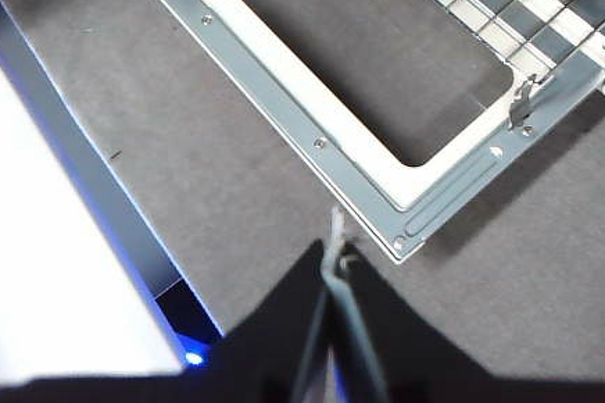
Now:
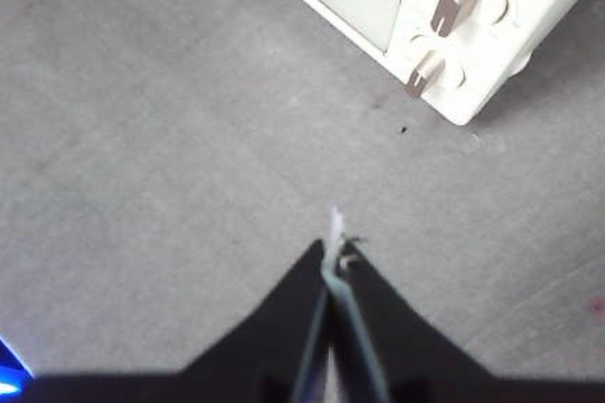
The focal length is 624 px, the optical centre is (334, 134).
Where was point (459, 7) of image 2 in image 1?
out of view
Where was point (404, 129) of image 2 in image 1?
out of view
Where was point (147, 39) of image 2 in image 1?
[355, 49]
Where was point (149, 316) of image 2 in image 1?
hidden
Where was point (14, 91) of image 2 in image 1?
[235, 91]
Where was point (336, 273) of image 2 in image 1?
on the gripper
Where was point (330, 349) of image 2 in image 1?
on the gripper
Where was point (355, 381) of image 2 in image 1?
on the gripper
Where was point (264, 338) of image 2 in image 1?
on the gripper
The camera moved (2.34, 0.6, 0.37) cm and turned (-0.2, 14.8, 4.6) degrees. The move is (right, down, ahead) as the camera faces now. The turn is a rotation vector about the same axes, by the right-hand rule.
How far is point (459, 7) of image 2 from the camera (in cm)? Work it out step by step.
In image 1: out of view, so can't triangulate
Depth ≈ 25.2 cm
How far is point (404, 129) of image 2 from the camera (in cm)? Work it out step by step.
In image 1: out of view, so can't triangulate
Depth ≈ 41.4 cm
